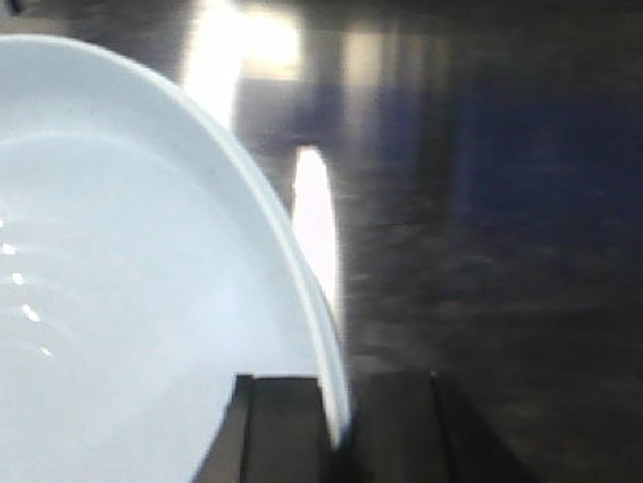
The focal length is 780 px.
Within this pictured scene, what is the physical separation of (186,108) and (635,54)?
479 millimetres

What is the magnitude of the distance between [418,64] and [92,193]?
422mm

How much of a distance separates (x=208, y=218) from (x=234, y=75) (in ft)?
1.430

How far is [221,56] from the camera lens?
0.602 m

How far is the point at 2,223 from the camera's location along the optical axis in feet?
0.662

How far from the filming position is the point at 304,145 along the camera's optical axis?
0.509 meters

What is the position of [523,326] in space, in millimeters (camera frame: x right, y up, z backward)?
(97, -41, -384)

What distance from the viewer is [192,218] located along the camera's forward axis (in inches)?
6.67

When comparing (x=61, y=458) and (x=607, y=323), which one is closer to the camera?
(x=61, y=458)

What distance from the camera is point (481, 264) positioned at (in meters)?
0.417

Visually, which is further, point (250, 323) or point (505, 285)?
point (505, 285)

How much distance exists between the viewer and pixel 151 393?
0.177 metres

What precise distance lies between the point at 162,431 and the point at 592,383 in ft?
0.794

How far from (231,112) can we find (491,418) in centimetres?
29.0

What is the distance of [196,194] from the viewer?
0.544 ft

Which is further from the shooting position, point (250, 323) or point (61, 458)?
point (61, 458)

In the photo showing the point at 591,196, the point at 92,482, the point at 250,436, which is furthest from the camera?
the point at 591,196

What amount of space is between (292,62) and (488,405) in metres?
0.330

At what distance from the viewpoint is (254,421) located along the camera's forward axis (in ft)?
0.334

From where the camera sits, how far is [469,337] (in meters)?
0.381

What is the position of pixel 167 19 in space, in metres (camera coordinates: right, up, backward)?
(-0.125, 0.181, -0.655)

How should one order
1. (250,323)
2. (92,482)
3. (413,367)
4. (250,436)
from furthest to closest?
(413,367)
(92,482)
(250,323)
(250,436)

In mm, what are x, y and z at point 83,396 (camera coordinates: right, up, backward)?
(-54, -35, -186)
